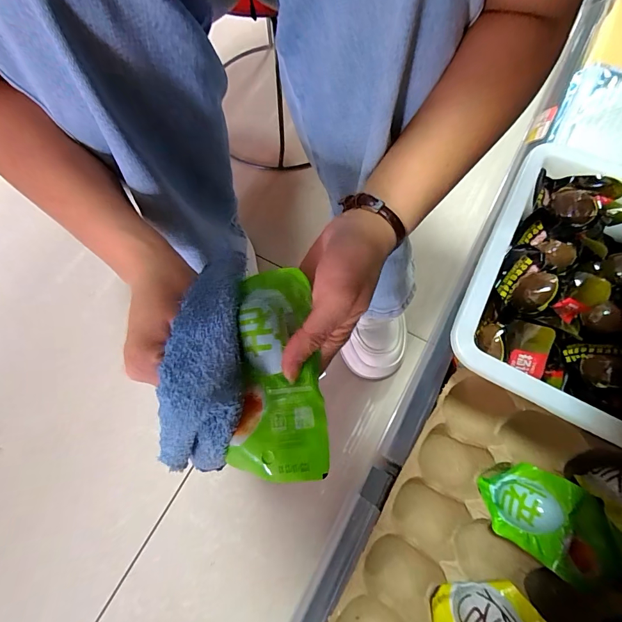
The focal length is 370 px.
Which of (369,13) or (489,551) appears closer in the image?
(369,13)

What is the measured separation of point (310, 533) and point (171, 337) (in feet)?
1.36

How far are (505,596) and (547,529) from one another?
0.218ft

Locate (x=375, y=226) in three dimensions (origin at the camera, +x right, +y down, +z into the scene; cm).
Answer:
(4.4, -5.7, 25.1)

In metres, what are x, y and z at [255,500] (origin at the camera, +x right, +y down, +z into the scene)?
(-0.080, 0.271, 0.527)

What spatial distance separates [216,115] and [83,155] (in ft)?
0.37

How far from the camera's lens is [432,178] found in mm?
263

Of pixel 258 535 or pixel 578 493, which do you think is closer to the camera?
pixel 578 493

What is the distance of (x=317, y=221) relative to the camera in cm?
70.7

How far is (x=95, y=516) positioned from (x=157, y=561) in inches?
4.65

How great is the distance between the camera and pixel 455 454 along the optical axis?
1.262 ft

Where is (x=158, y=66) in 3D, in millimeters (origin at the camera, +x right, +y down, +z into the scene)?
(-105, -169, 253)

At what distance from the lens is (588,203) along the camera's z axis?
1.283ft

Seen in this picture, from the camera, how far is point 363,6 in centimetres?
23.0

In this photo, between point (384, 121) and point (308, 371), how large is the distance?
7.37 inches

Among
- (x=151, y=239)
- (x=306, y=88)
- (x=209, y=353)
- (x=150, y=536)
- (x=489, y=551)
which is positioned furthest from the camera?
(x=150, y=536)

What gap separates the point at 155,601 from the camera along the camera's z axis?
488 mm

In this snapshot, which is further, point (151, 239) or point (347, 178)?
point (347, 178)

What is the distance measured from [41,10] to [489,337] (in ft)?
1.33

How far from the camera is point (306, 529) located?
1.687ft

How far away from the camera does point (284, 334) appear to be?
241 millimetres

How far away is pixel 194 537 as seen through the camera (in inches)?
20.27

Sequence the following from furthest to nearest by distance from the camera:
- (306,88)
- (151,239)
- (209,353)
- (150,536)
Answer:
(150,536) → (306,88) → (151,239) → (209,353)
